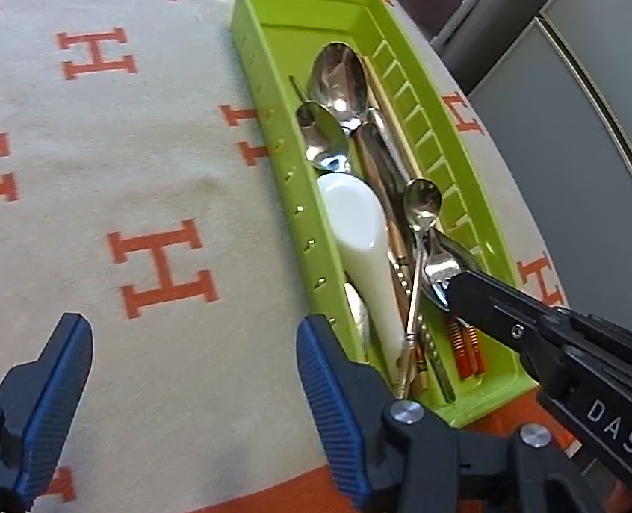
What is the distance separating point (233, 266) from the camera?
23.3 cm

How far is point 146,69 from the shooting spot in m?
0.255

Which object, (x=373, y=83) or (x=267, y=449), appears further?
(x=373, y=83)

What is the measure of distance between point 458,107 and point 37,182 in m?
0.324

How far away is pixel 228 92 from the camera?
0.898 ft

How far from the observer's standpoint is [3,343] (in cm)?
17.1

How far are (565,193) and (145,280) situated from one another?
648 millimetres

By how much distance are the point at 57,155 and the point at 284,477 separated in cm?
20.4

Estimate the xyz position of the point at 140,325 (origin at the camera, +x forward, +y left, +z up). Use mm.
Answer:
(203, 81, -34)

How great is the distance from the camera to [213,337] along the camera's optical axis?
0.708 feet

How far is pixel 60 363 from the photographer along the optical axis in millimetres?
89

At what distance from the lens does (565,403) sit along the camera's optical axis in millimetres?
111

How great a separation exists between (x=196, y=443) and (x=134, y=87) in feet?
0.669

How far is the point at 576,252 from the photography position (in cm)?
64.3

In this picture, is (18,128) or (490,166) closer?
(18,128)

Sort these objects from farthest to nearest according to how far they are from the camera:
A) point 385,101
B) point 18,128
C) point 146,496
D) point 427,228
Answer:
point 385,101 → point 427,228 → point 18,128 → point 146,496

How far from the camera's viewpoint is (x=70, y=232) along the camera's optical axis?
203 millimetres

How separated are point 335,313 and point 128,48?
0.208 m

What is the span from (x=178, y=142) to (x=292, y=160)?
0.068m

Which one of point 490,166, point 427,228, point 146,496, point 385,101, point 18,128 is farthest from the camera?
point 490,166

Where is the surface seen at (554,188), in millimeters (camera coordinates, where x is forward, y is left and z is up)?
(654, -385, 90)

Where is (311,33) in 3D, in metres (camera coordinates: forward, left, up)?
(0.325, -0.003, 0.169)

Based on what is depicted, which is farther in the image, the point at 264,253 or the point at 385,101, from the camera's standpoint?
the point at 385,101
